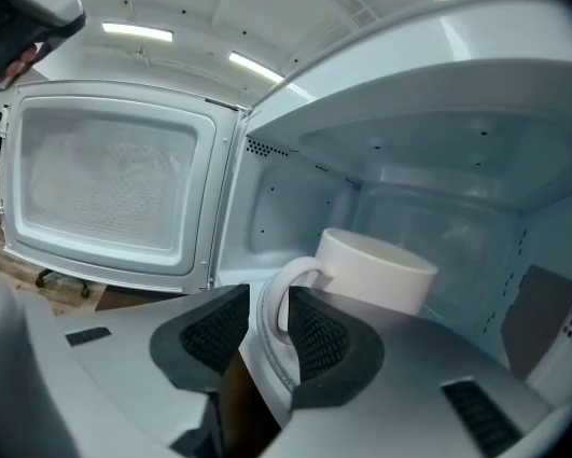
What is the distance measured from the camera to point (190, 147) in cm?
14.4

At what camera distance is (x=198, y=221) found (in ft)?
0.57

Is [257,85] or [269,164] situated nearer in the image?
[269,164]

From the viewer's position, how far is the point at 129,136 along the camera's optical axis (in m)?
0.11

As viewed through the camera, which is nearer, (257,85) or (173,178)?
(173,178)

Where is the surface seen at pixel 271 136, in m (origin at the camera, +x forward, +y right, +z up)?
(0.153, -0.013, 0.096)

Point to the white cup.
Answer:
[375,273]

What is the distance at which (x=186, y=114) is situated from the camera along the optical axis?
12.6 cm

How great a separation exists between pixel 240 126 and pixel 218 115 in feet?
0.09

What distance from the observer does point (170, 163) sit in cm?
14.2

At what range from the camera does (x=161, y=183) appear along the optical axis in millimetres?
145

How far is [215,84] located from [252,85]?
34.27 inches

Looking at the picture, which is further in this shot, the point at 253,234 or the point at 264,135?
the point at 253,234

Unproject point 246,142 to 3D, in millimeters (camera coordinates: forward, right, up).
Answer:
(161, -43, 95)

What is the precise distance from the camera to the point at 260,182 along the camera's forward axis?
0.637 feet

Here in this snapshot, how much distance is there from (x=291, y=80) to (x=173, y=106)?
0.12 metres

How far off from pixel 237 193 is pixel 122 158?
0.14 meters

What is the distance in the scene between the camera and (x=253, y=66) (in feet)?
5.96
